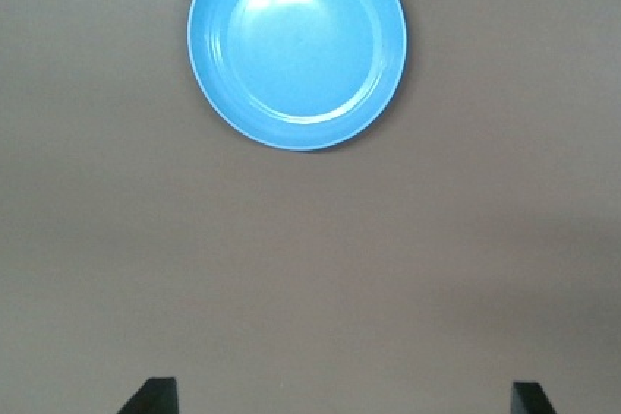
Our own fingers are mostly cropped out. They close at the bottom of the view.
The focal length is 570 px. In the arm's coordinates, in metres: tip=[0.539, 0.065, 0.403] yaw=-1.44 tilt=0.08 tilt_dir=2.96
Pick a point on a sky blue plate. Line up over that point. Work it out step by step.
Sky blue plate: pixel (298, 38)
Where the gripper would land: (382, 172)
Error right in the picture ≈ -0.078 m
Error up in the picture ≈ 0.129 m
Picture right, in the arm's axes = (cos(yaw), sin(yaw)) = (cos(-1.44), sin(-1.44)) = (0.130, -0.991)
Picture up, in the arm's axes = (-sin(yaw), cos(yaw)) = (0.991, 0.130)
Move = error right · picture right + error up · picture up = -0.078 · (0.130, -0.991) + 0.129 · (0.991, 0.130) = (0.118, 0.094) m
Goal = tip + move = (0.539, 0.065) + (0.118, 0.094) = (0.657, 0.159) m
Length of the move = √(0.118² + 0.094²) = 0.151 m
Lined up already (within 0.02 m)? 0.151 ≥ 0.02, so no
